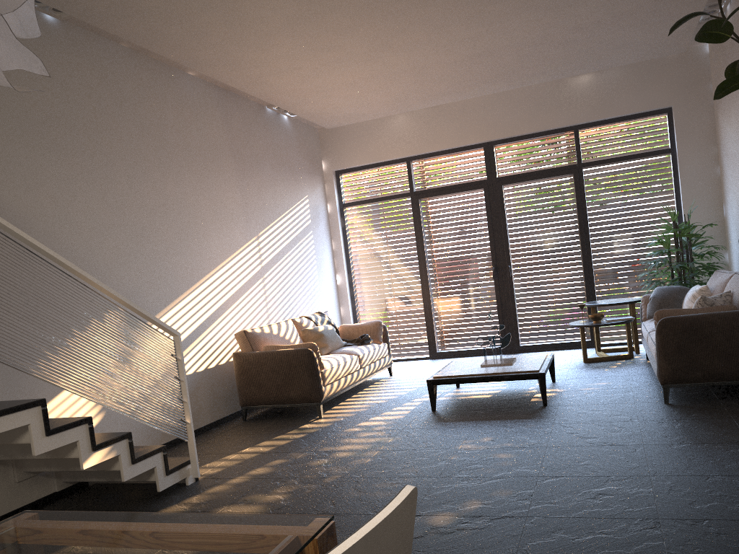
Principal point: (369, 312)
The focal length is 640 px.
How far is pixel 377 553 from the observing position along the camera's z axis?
941mm

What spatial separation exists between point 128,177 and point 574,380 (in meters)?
4.62

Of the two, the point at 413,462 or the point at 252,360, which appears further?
the point at 252,360

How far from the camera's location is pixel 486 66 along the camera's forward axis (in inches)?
277

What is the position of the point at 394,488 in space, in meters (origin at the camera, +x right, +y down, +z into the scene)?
(0.15, 1.06, 3.83)

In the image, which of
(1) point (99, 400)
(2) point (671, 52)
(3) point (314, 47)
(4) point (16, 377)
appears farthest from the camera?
(2) point (671, 52)

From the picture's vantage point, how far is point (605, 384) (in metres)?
6.03

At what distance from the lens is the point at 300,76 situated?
660cm

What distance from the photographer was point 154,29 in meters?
5.04

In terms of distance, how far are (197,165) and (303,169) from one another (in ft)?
8.31

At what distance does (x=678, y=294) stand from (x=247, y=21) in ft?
16.0

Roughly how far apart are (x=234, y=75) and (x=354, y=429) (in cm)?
365

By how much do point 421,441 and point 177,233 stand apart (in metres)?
3.05

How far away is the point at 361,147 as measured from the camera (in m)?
9.20

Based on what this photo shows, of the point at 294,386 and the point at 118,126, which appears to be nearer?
the point at 118,126

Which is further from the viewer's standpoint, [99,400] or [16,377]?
[16,377]

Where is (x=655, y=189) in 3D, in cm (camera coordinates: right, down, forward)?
(363, -156, 810)

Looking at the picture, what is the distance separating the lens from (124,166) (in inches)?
214

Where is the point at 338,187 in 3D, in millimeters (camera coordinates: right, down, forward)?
(-455, -1843, 9476)

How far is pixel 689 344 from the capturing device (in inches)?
193

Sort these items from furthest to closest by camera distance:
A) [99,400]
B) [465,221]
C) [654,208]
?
[465,221] → [654,208] → [99,400]

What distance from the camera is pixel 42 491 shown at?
14.3 feet

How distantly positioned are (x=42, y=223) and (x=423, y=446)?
3.18 m
